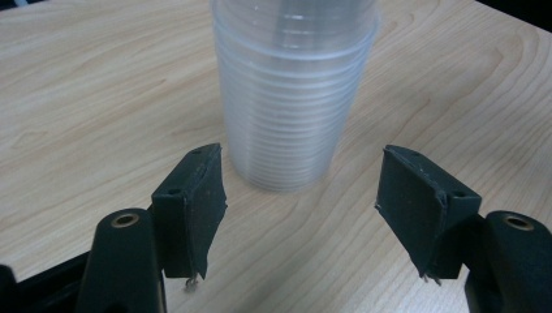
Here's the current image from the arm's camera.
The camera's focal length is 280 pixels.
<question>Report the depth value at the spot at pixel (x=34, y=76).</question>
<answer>About 230 millimetres</answer>
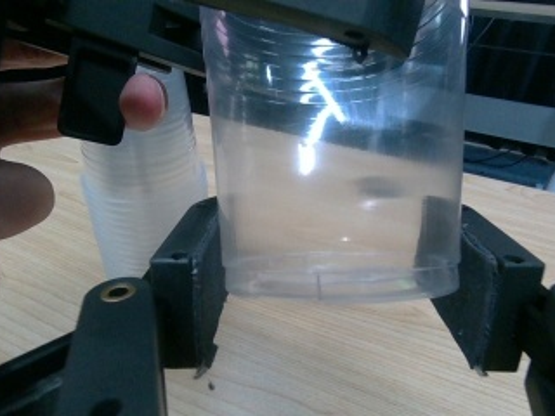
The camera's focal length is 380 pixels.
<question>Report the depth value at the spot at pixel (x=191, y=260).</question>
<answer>About 70 millimetres</answer>
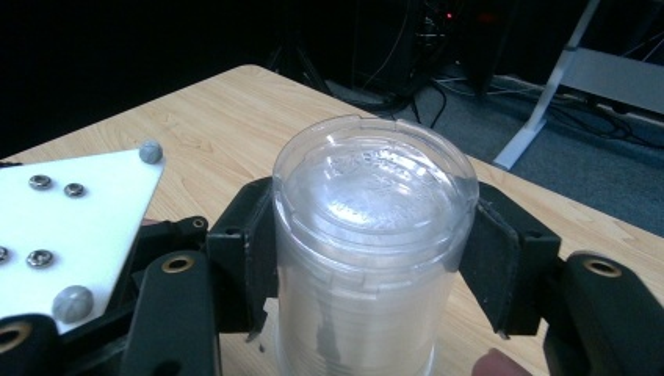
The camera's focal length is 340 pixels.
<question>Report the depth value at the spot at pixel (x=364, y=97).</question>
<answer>About 1588 millimetres</answer>
